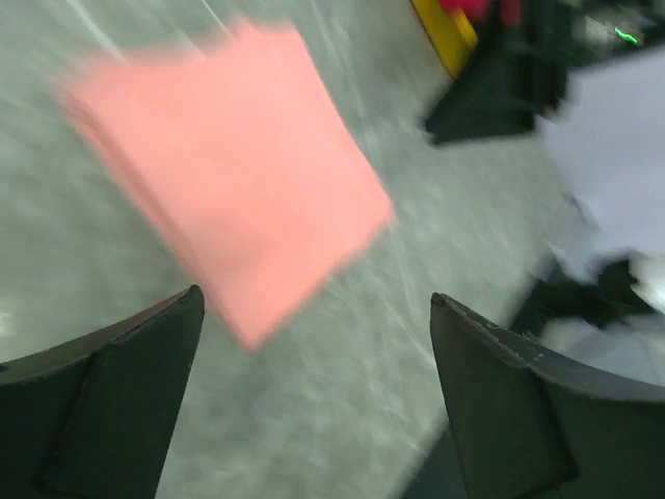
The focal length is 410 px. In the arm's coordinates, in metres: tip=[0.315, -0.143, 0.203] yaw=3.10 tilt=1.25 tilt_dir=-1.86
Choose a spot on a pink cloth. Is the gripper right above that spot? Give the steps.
Pink cloth: pixel (227, 145)
Going straight down, the gripper lands at: (171, 335)
Error right in the picture ≈ 0.026 m
Error up in the picture ≈ 0.167 m
Picture right, in the arm's axes = (cos(yaw), sin(yaw)) = (cos(3.10), sin(3.10)) = (-0.999, 0.042)
Picture up, in the arm's axes = (-sin(yaw), cos(yaw)) = (-0.042, -0.999)
Move = error right × picture right + error up × picture up = 0.026 × (-0.999, 0.042) + 0.167 × (-0.042, -0.999) = (-0.033, -0.166) m
Target = tip + move = (0.315, -0.143) + (-0.033, -0.166) = (0.282, -0.309) m
Length of the move = √((-0.033)² + (-0.166)²) = 0.169 m
Lined up (within 0.02 m)? 0.169 ≥ 0.02, so no
